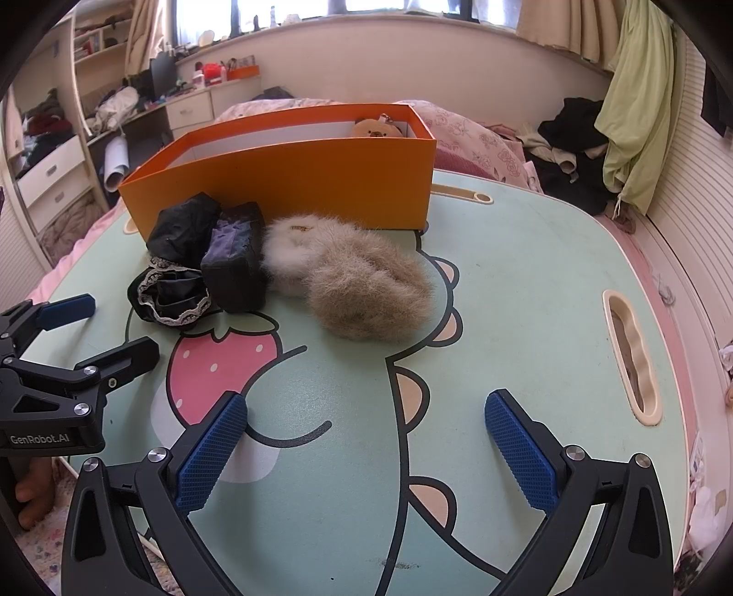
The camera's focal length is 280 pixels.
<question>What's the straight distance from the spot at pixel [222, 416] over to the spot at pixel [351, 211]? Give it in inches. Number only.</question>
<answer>5.7</answer>
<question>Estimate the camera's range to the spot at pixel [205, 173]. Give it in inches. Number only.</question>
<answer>5.7</answer>
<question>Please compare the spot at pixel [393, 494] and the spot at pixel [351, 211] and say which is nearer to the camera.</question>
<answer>spot at pixel [393, 494]</answer>
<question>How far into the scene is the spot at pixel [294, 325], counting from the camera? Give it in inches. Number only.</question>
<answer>5.6</answer>
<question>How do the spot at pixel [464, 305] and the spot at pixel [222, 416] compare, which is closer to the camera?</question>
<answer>spot at pixel [222, 416]</answer>
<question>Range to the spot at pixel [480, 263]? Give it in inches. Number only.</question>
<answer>6.8</answer>
